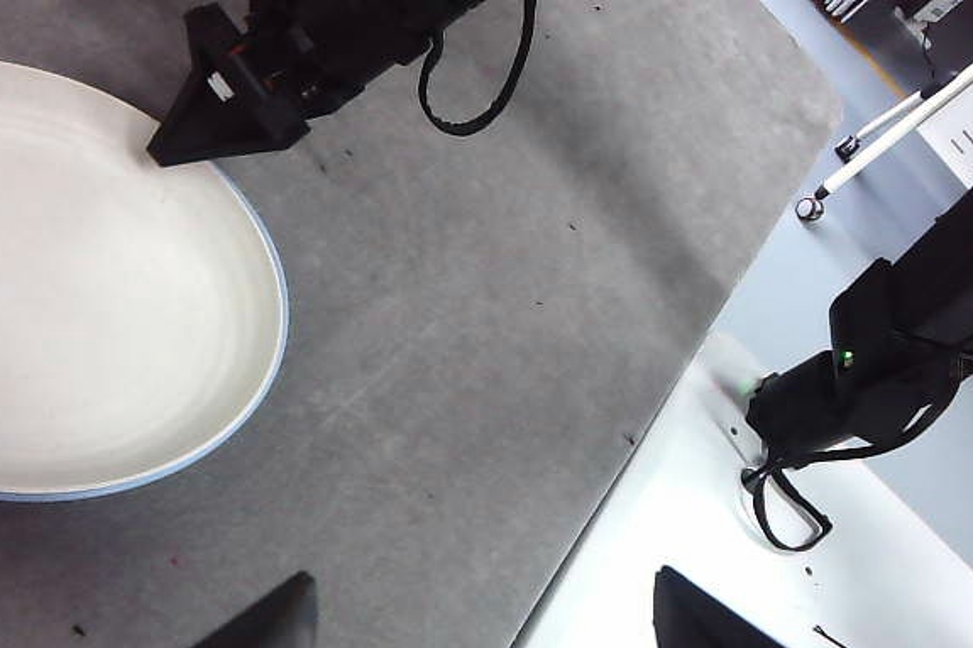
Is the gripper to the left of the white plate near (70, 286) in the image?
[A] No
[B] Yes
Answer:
[A] No
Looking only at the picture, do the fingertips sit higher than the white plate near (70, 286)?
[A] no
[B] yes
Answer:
[A] no
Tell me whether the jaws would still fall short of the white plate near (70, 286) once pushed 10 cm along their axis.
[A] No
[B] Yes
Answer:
[B] Yes
